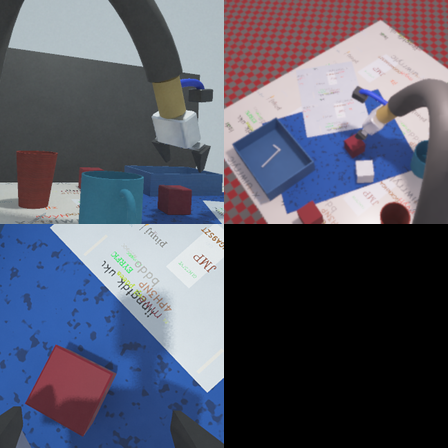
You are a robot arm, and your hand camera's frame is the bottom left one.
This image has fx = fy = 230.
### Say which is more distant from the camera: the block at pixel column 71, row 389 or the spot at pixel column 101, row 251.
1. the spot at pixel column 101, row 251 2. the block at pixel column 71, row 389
1

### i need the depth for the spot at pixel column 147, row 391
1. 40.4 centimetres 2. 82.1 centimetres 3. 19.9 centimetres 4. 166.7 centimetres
3

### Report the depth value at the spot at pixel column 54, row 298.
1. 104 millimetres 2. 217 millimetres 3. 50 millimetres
2

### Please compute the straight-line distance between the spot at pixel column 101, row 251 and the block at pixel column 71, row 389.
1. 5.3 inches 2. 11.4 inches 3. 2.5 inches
1

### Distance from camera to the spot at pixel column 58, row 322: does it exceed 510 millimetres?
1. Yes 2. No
2

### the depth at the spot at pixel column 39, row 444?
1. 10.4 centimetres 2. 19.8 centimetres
2

